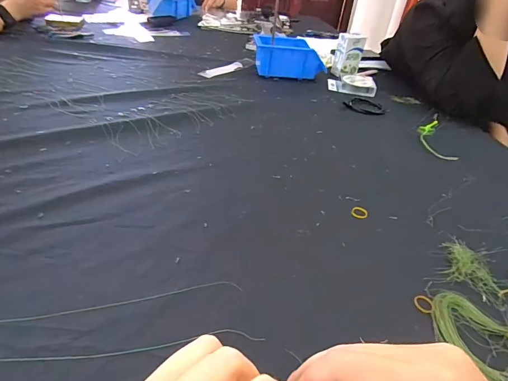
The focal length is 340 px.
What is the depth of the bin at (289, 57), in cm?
89.1
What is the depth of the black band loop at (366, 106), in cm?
75.7
